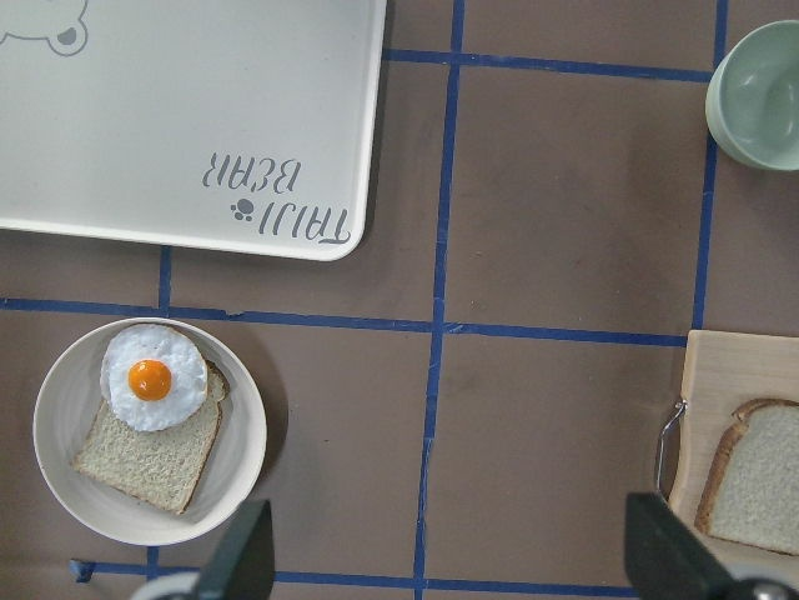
[request] From the jaws, how far left or right is the orange yolk @ x=147, y=375, in mm? Number only. Positive means left.
[reply] 223
[request] How far is it, along the gripper's heading, from the fingertips to the orange yolk @ x=147, y=375, in mm? Number only.
[reply] 317
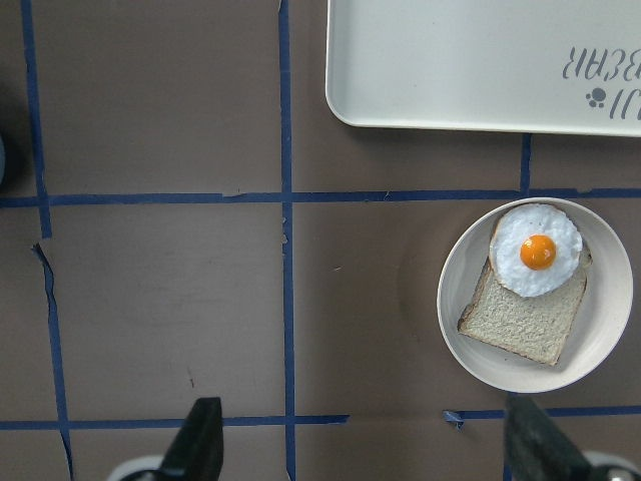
[request] From the jaws, how far left or right is the bread @ x=531, y=328, in mm? Number only. Use signs: + is left.
[reply] -196
[request] How far is it, along the gripper's heading, from the fingertips to the orange yolk @ x=537, y=250, in mm? Number only.
[reply] 287
